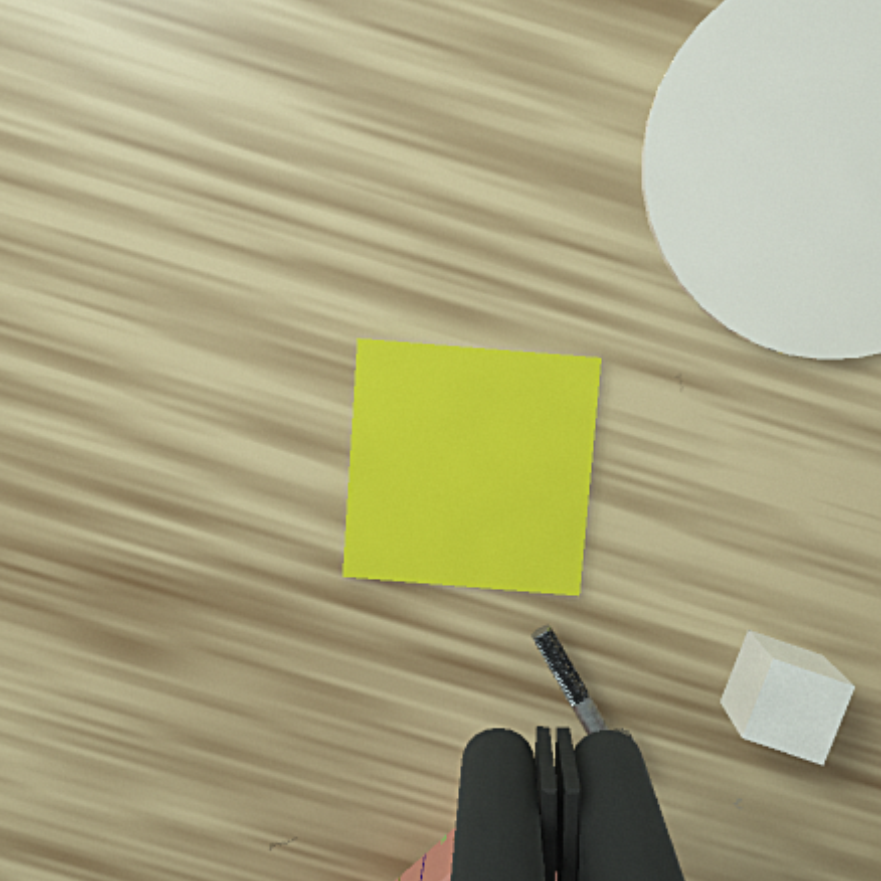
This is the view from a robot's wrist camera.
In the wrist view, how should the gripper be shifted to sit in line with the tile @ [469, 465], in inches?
Move 0.7 inches left and 1.8 inches up to align with the tile @ [469, 465].
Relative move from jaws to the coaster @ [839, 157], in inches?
I'd say 2.9 inches right, 4.8 inches up and 3.0 inches forward.
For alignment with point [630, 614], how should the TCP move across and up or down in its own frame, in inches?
Slide 1.0 inches right and 0.2 inches up.
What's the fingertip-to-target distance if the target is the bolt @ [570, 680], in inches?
About 2.8 inches straight-line.
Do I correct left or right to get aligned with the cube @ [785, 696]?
The cube @ [785, 696]? right.
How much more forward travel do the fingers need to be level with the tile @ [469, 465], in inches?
3.1 inches more.
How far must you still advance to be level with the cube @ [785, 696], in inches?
2.3 inches from the fingertips.
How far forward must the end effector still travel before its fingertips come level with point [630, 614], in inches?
3.2 inches from the fingertips.
